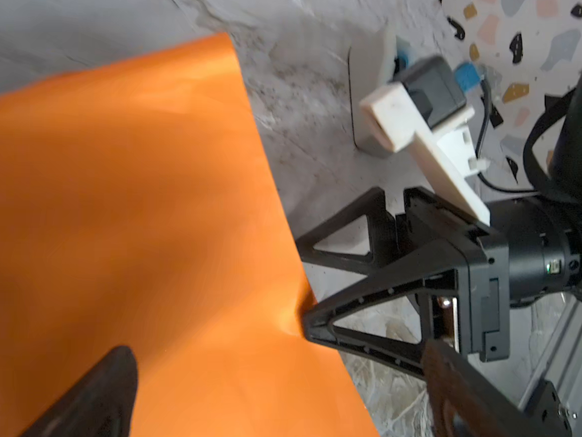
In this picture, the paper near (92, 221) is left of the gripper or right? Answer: Left, no doubt.
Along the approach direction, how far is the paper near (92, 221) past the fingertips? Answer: The paper near (92, 221) is 52 millimeters ahead.
